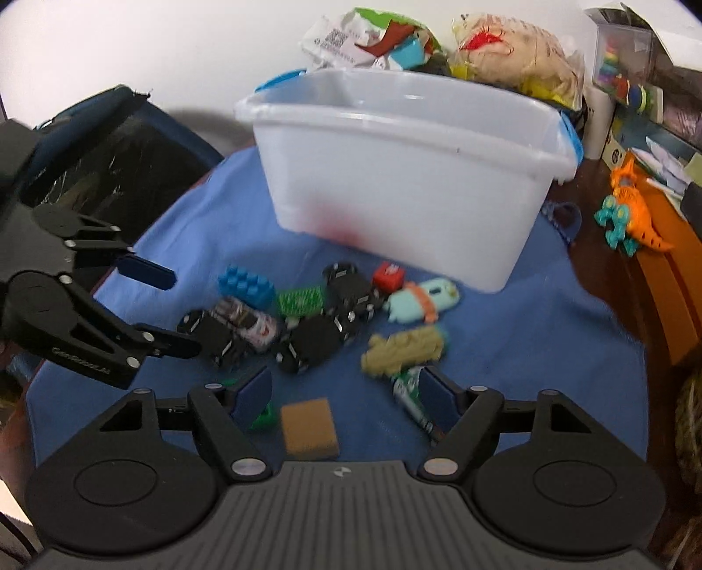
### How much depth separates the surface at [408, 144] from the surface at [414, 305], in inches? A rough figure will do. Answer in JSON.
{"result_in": 2}

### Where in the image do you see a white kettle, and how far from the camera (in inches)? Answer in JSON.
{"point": null, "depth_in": null}

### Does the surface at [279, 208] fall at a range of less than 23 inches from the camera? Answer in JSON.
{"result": true}

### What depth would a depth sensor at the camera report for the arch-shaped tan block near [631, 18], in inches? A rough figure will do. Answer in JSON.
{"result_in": null}

